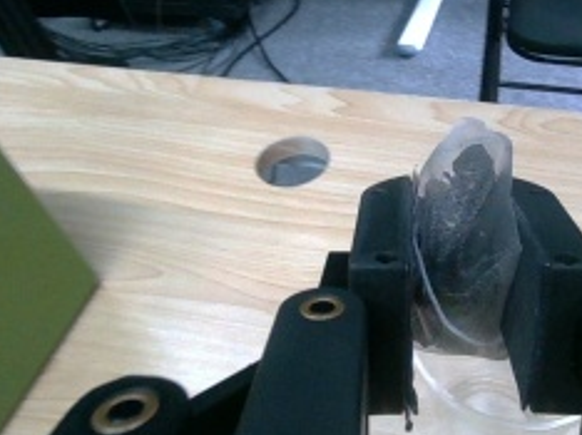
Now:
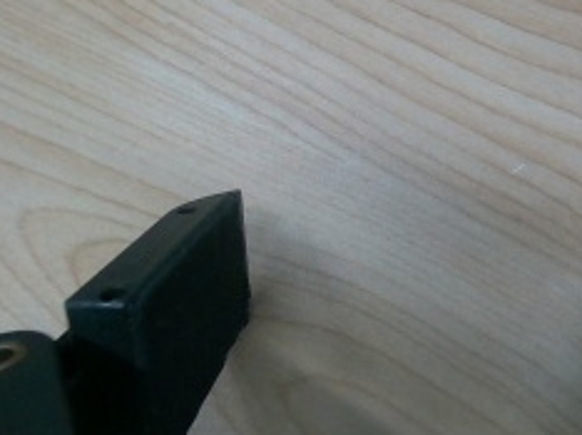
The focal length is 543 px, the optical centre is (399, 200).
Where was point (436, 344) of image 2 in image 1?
out of view
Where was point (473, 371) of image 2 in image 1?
out of view
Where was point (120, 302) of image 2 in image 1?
on the gripper
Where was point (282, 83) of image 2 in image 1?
out of view
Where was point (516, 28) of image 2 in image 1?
out of view
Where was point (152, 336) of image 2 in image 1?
on the gripper
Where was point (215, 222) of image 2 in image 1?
on the gripper
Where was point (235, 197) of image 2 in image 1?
on the gripper
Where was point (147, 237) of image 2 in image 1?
on the gripper
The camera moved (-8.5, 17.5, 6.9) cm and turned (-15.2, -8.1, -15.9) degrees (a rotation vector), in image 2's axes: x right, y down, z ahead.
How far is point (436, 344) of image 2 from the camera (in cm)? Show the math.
Match in image 1: out of view, so can't triangulate
Depth by eye ≈ 10.0 cm
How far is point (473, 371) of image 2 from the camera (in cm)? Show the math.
Match in image 1: out of view, so can't triangulate
Depth by eye ≈ 9.7 cm
